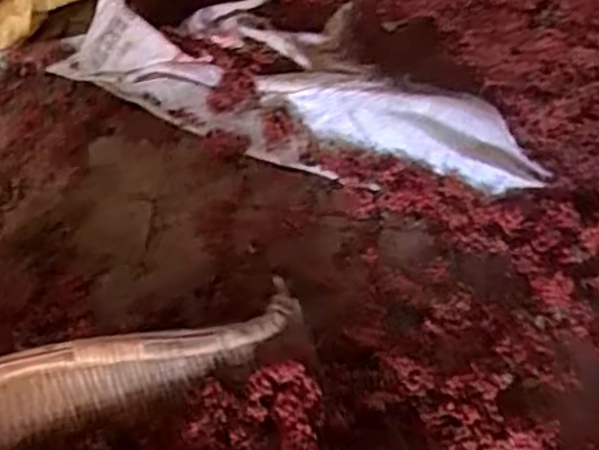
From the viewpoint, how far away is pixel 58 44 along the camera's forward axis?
51.60 inches

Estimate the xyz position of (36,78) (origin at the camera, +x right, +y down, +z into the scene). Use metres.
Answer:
(-0.449, -0.249, 1.298)

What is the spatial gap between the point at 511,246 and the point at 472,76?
273mm

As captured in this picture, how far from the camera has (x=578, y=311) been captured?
1071 mm

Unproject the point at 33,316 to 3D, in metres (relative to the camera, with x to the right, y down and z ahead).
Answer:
(-0.381, 0.132, 1.098)

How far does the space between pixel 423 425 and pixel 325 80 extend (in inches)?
21.22

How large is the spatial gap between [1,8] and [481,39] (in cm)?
78.9

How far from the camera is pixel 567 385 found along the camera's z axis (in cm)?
102.4

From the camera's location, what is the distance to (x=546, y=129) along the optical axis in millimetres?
1167

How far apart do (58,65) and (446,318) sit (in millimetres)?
754

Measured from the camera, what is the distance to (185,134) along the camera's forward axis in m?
1.247

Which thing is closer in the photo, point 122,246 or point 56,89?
point 122,246

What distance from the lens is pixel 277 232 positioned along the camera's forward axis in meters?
1.175

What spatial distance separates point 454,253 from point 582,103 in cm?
29.5

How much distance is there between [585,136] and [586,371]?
1.132 feet

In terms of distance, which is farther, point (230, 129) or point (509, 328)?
point (230, 129)

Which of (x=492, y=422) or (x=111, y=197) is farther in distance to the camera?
(x=111, y=197)

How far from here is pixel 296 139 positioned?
122.6 cm

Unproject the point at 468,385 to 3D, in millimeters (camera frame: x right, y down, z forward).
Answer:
(222, 211, 1031)

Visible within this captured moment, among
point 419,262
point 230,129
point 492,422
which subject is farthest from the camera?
point 230,129

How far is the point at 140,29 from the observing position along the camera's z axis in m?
1.221

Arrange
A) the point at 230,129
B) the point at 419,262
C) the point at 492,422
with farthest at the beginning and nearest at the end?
the point at 230,129 > the point at 419,262 > the point at 492,422

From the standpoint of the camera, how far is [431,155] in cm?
116.8
